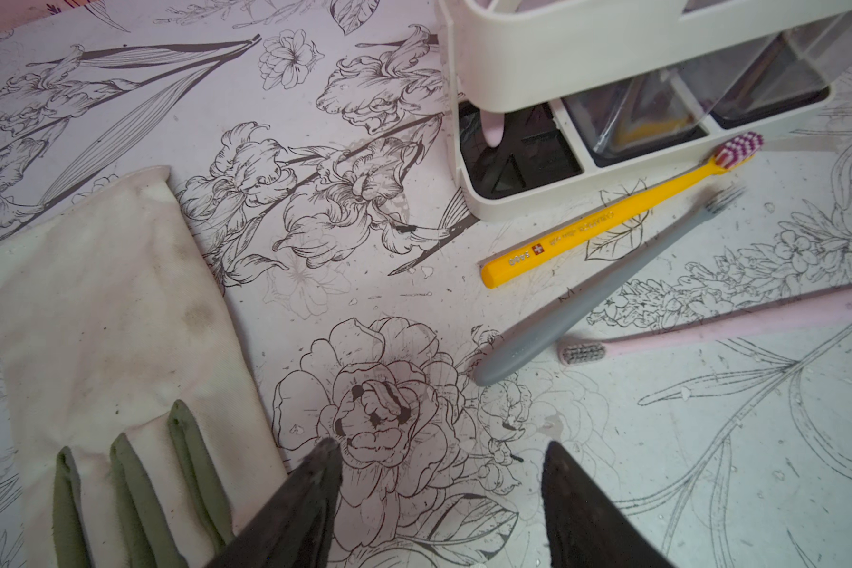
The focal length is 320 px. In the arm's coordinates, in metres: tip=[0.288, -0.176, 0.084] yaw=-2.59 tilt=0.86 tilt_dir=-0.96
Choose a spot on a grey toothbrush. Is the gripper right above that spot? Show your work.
Grey toothbrush: pixel (530, 341)
Going straight down, the gripper lands at: (451, 440)
Error right in the picture: about 0.043 m
Error up in the picture: about 0.045 m
Picture right, in the arm's axes = (cos(yaw), sin(yaw)) = (cos(-2.59), sin(-2.59)) = (-0.852, -0.524)
Picture up, in the arm's axes = (-sin(yaw), cos(yaw)) = (0.524, -0.852)
Move = error right * picture right + error up * picture up = 0.043 * (-0.852, -0.524) + 0.045 * (0.524, -0.852) = (-0.013, -0.061) m
Target = tip + move = (0.288, -0.176) + (-0.013, -0.061) = (0.275, -0.237) m
Distance to move = sqrt((-0.013)^2 + (-0.061)^2) = 0.062 m
Lined up (within 0.02 m)? 0.062 >= 0.02, so no
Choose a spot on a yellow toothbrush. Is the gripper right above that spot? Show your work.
Yellow toothbrush: pixel (524, 257)
Going straight down, the gripper lands at: (451, 440)
Error right in the picture: about 0.044 m
Error up in the picture: about 0.089 m
Picture right, in the arm's axes = (cos(yaw), sin(yaw)) = (cos(-2.59), sin(-2.59)) = (-0.852, -0.524)
Picture up, in the arm's axes = (-sin(yaw), cos(yaw)) = (0.524, -0.852)
Move = error right * picture right + error up * picture up = 0.044 * (-0.852, -0.524) + 0.089 * (0.524, -0.852) = (0.009, -0.099) m
Target = tip + move = (0.288, -0.176) + (0.009, -0.099) = (0.297, -0.275) m
Distance to move = sqrt(0.009^2 + (-0.099)^2) = 0.099 m
Lined up (within 0.02 m)? 0.099 >= 0.02, so no
